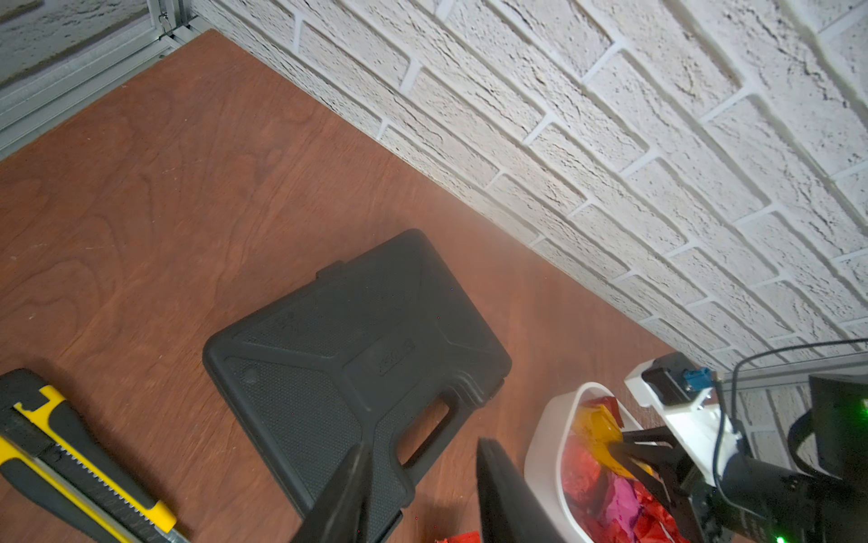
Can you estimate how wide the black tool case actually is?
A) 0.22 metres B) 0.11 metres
A) 0.22 metres
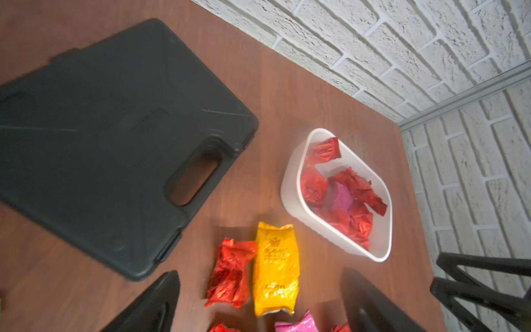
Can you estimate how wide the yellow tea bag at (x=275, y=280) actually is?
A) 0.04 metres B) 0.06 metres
B) 0.06 metres
